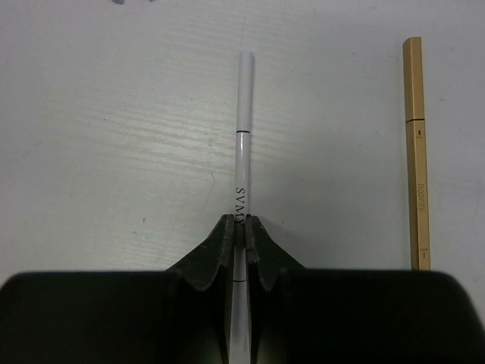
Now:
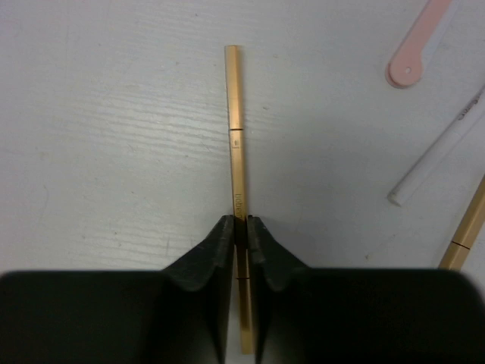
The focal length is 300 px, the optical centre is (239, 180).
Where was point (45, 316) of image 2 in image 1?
on the gripper
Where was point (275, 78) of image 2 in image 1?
[452, 70]
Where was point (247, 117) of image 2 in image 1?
[423, 108]
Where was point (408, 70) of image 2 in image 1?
out of view
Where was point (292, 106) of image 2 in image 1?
[468, 98]
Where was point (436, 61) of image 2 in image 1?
out of view
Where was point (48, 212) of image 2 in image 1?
[210, 200]
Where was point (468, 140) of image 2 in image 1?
out of view
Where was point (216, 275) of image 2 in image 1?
on the gripper
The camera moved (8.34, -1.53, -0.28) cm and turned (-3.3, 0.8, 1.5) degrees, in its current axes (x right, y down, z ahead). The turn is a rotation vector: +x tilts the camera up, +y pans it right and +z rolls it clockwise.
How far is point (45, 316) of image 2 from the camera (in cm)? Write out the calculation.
Match in image 1: it moves with the camera, so can't triangulate
Estimated depth ≈ 3.1 cm
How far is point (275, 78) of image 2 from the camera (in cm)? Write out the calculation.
Match in image 1: (452, 70)
Lens distortion: small
With the camera's turn undone = (452, 70) rotated by (3.3, -0.8, -1.5) degrees = (447, 46)
Shift in x = 447 - 275 = 172 px
Pixels from centre = 447 - 239 = 208 px
Depth = (focal length · move right - pixels from centre · move ahead) / shift = (300 · 8.34 - 208 · (-0.28)) / 172 = (2502 - (-58.24)) / 172 = 2560.24 / 172 = 14.9 cm
